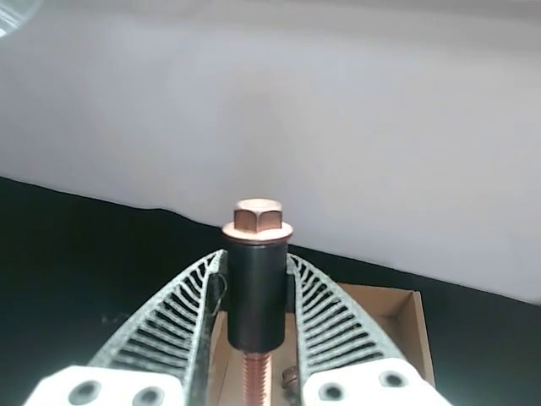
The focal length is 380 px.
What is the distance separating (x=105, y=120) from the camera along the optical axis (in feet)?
1.20

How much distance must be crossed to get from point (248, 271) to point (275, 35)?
7.46 inches

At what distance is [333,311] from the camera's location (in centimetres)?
10.0

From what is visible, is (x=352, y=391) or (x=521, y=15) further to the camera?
(x=521, y=15)

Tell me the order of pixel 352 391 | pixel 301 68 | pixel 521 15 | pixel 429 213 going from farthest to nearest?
pixel 429 213 > pixel 301 68 > pixel 521 15 > pixel 352 391

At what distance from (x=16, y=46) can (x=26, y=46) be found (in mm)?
12

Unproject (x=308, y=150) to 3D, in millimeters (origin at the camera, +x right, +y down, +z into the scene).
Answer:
(34, -39, 314)

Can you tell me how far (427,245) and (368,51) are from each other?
183mm

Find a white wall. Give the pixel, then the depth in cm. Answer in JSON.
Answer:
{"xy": [355, 127], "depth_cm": 28.6}

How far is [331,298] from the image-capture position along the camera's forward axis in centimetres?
10.6

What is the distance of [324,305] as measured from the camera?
0.10 metres

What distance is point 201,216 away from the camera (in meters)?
0.42

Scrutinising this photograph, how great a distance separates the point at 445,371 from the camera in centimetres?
30.3

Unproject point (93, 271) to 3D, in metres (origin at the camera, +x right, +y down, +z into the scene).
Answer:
(-0.174, 0.074, 0.387)

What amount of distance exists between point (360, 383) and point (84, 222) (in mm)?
426

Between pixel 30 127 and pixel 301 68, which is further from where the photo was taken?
pixel 30 127

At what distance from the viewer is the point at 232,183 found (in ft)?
1.21

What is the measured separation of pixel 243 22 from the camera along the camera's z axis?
0.848 feet
